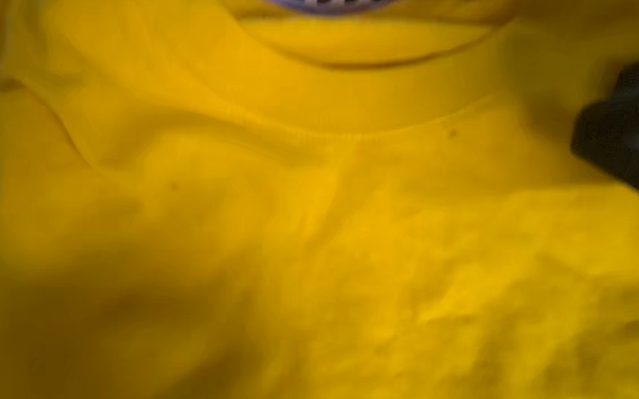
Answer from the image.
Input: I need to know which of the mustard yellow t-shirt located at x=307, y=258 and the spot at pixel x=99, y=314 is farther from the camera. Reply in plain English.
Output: In this photo, of the mustard yellow t-shirt located at x=307, y=258 and the spot at pixel x=99, y=314, the more distant one is the mustard yellow t-shirt located at x=307, y=258.
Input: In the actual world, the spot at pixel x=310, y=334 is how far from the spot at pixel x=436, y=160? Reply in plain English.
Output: The spot at pixel x=310, y=334 and the spot at pixel x=436, y=160 sit about 80 mm from each other.
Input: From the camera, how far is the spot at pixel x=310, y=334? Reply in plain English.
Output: The depth of the spot at pixel x=310, y=334 is 131 mm.
